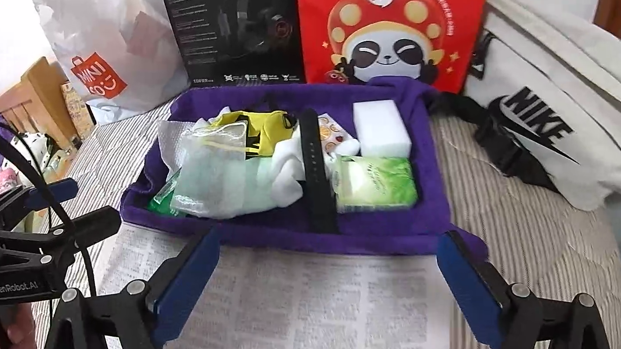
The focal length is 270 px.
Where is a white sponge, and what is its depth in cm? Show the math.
Position in the image: (380, 128)
Opposite edges: (356, 132), (405, 128)
Size in pixels = √((405 - 356)² + (132 - 128)²) = 49 px
Actual size ≈ 5.4 cm
Depth = focal length · actual size / size in pixels = 270 · 5.4 / 49 = 29.8 cm
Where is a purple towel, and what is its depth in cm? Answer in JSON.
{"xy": [384, 230], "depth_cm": 24.2}
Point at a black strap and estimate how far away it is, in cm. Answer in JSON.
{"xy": [318, 173], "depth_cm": 26.5}
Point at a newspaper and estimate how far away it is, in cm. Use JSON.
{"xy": [323, 340], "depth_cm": 18.2}
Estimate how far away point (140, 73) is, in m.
0.34
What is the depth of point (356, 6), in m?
0.29
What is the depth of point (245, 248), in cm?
23.8
